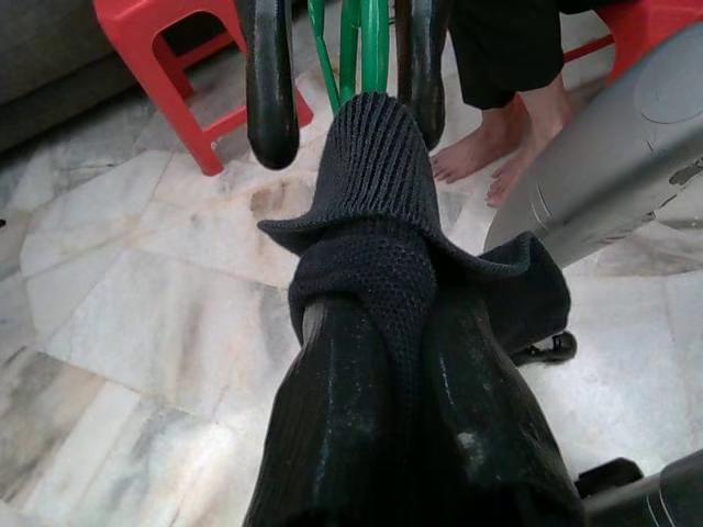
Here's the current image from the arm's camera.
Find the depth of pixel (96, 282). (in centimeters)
Maybe 111.7 cm.
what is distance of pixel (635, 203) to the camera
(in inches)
Close to 11.9 in.
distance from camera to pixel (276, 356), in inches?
Somewhere near 36.2 in.
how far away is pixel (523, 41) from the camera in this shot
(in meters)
It's 0.638 m away.
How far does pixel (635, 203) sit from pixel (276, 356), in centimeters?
74.9 cm
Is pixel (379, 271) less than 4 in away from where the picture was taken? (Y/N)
Y
